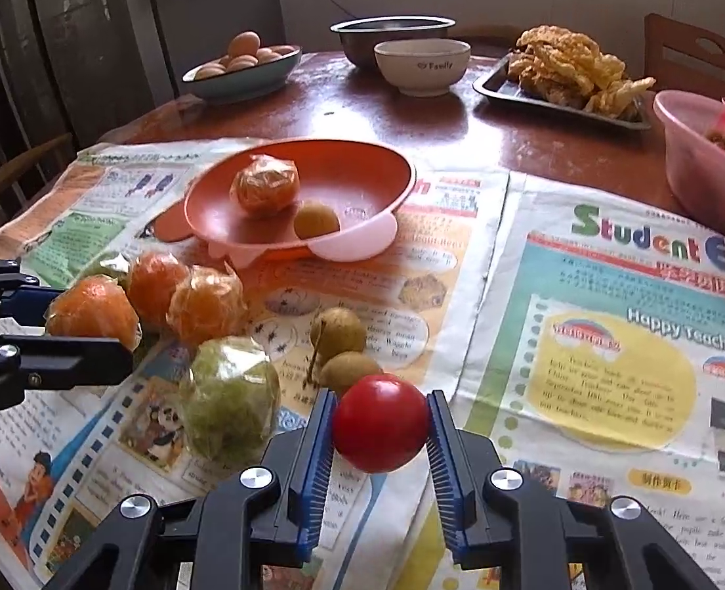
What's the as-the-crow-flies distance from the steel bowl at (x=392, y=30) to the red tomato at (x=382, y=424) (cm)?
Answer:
Close to 52.1 cm.
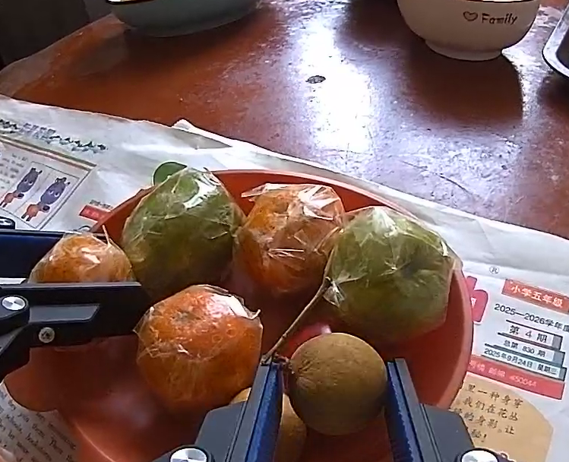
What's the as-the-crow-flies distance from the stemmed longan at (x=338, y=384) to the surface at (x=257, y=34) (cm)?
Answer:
Close to 35.9 cm.
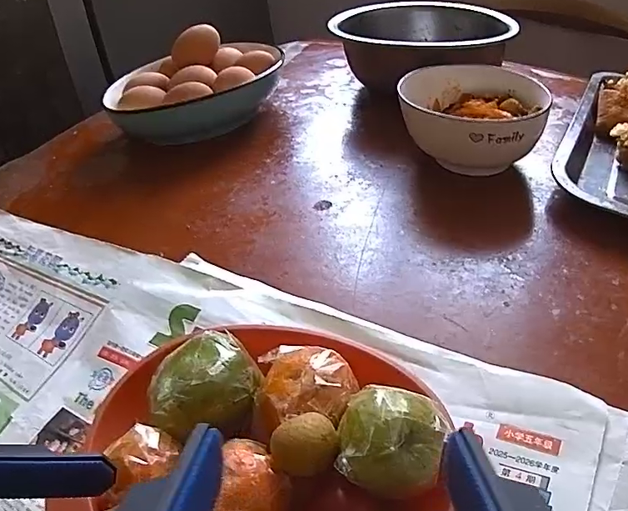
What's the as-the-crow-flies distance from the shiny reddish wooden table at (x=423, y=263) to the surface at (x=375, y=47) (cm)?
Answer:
Close to 22.8 cm.
